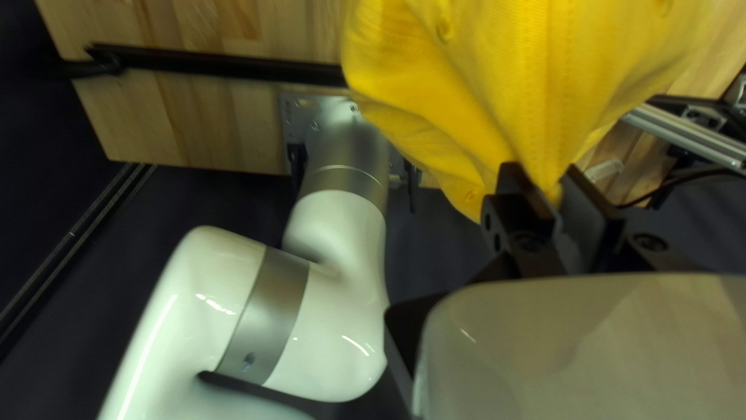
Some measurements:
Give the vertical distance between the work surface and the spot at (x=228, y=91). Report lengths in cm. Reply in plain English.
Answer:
It's 0.0 centimetres up.
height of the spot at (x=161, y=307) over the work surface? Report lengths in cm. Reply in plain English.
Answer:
It's 31.0 centimetres up.
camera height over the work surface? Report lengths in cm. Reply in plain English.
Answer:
It's 44.9 centimetres up.
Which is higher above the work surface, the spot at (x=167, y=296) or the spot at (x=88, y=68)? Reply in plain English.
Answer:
The spot at (x=167, y=296) is higher.
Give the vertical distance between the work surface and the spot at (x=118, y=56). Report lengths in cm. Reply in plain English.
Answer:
Its height is 2.1 centimetres.
